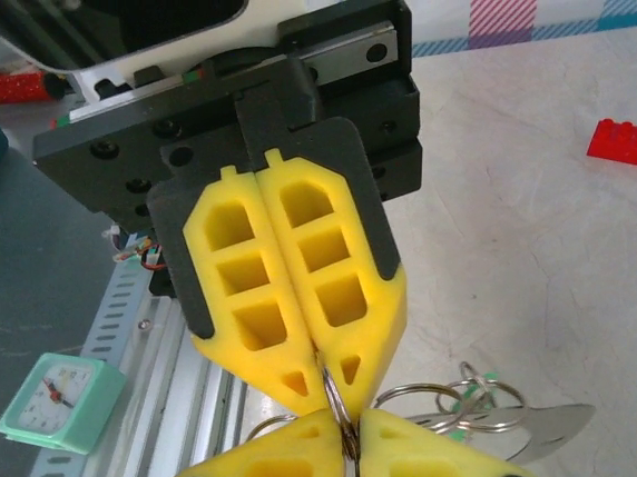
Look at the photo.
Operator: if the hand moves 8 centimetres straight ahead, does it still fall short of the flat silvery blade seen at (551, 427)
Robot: yep
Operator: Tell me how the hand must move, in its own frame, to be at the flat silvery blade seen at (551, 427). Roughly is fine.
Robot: 13 centimetres to the right / 13 centimetres down / 13 centimetres forward
